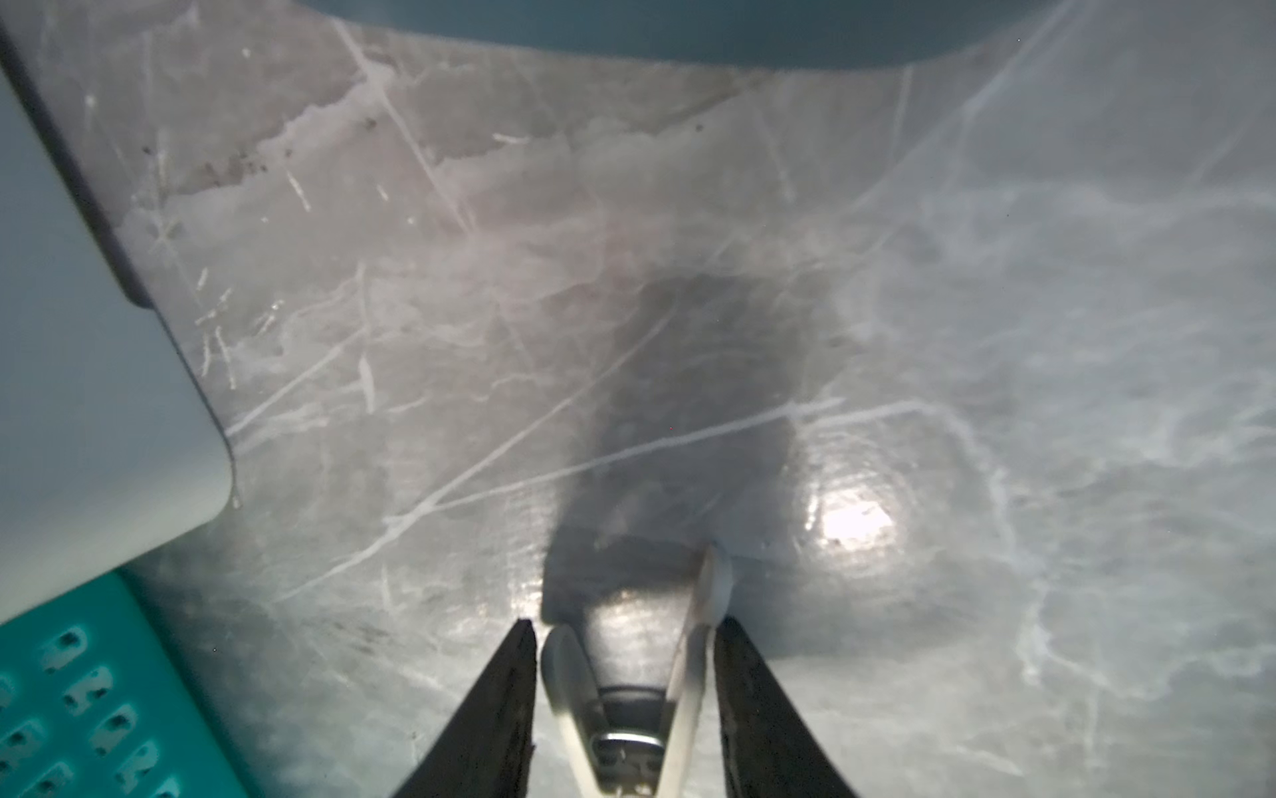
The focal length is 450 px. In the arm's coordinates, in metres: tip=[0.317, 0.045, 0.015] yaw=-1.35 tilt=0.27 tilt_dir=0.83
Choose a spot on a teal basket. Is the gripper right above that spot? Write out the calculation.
Teal basket: pixel (104, 729)
Spot straight below the gripper: (631, 626)
Offset right in the picture ≈ -0.117 m
Offset up in the picture ≈ -0.023 m
Picture right, in the arm's axes = (cos(yaw), sin(yaw)) = (cos(-1.35), sin(-1.35)) = (0.219, -0.976)
Picture up, in the arm's axes = (-sin(yaw), cos(yaw)) = (0.976, 0.219)
Move = offset right · picture right + offset up · picture up = -0.117 · (0.219, -0.976) + (-0.023) · (0.976, 0.219) = (-0.048, 0.109) m
New position = tip + move = (0.317, 0.045) + (-0.048, 0.109) = (0.269, 0.154) m
Distance to move = √((-0.048)² + 0.109²) = 0.119 m
Lined up (within 0.02 m)? 0.119 ≥ 0.02, so no
